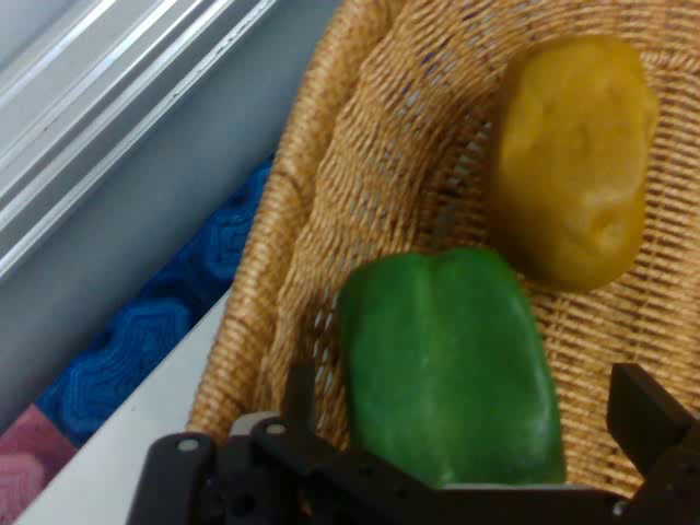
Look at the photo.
**Using depth, how far is the spot at column 55, row 141 from the spot at column 467, row 404?
A: 48 centimetres
B: 30 centimetres**
B

**Can you see whether the spot at column 443, row 382 or the spot at column 141, row 265 is farther from the camera?
A: the spot at column 443, row 382
B: the spot at column 141, row 265**
B

**How far is the spot at column 443, row 382 to the spot at column 656, row 34?
A: 10 centimetres
B: 18 centimetres**
B

**How far from the camera would you say the spot at column 630, row 287 is?
A: 11 centimetres
B: 24 centimetres
C: 5 centimetres**
B

